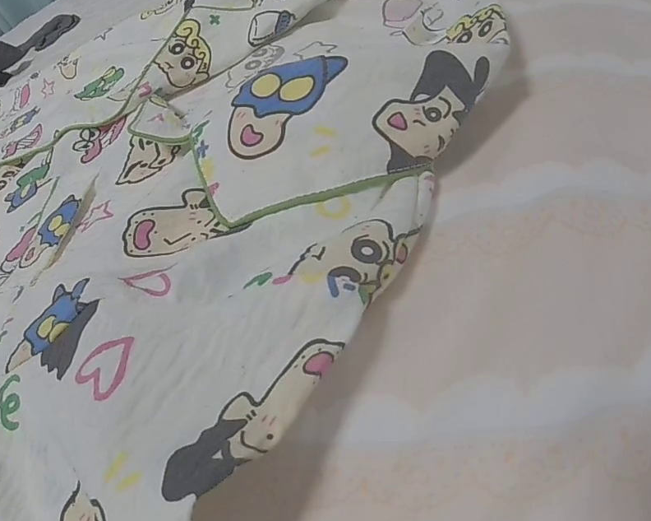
Q: Give me the depth of point 194,8. In cm, please.
A: About 26.2 cm
Q: Give me the depth of point 510,109. In cm, please.
A: About 18.0 cm
Q: If you stretched a string from point 194,8 straight to point 476,241, how long would it be in cm?
A: About 24.1 cm
Q: From the camera, how far is point 476,241 in cm?
A: About 14.4 cm
Q: What distance separates point 511,323 from the camera in cm?
A: About 12.3 cm
Q: Which has more distance from the camera: point 57,112 or point 141,8?
A: Point 141,8
Q: Can you measure point 510,109 to point 511,323 in cm?
A: About 10.2 cm
Q: Please report the distance between the lens and point 340,388. In cm, please.
A: About 12.3 cm
